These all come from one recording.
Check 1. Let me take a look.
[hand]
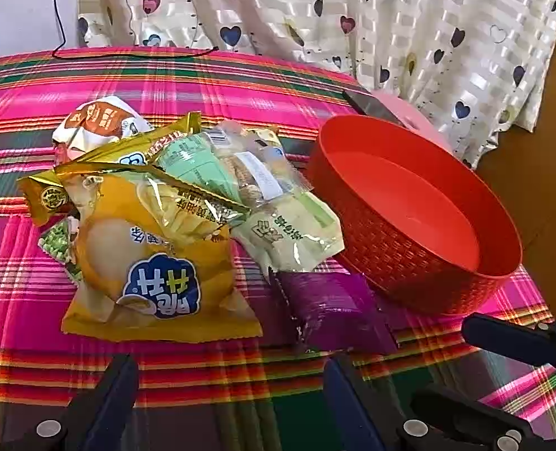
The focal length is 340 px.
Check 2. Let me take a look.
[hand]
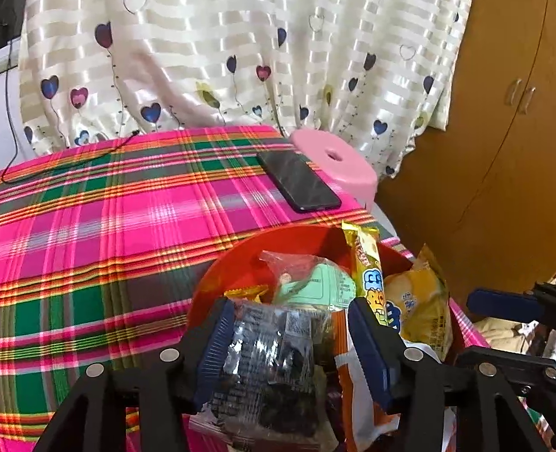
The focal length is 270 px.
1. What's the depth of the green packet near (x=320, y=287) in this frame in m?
approx. 0.171 m
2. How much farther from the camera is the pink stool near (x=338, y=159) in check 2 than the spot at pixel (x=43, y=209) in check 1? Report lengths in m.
0.485 m
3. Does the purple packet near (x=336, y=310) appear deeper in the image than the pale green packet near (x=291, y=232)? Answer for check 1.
no
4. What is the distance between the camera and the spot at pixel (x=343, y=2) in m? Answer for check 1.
approx. 0.684 m
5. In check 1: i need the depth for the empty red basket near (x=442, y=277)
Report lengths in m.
approx. 0.206 m
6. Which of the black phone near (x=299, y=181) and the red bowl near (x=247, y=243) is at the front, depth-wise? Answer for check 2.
the red bowl
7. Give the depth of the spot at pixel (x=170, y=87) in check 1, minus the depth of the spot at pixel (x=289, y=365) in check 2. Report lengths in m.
0.292 m
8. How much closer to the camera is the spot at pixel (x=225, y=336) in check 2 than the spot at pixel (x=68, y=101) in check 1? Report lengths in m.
0.233 m
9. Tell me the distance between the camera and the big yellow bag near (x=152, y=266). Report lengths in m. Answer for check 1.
approx. 0.144 m
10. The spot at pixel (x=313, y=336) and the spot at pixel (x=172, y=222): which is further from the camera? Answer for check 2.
the spot at pixel (x=172, y=222)
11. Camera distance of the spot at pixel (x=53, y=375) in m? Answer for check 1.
approx. 0.132 m
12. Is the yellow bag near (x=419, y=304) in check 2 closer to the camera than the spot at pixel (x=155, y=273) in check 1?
no
